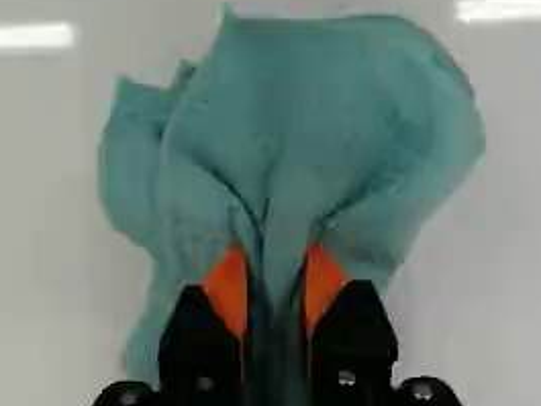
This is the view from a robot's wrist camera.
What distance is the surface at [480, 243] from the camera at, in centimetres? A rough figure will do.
31 centimetres.
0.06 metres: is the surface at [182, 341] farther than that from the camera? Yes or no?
Yes.
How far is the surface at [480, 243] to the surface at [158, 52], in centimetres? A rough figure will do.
24 centimetres.
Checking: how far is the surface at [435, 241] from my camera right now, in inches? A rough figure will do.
12 inches.
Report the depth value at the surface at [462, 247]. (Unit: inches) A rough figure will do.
12 inches.
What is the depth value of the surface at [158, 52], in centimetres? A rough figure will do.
32 centimetres.
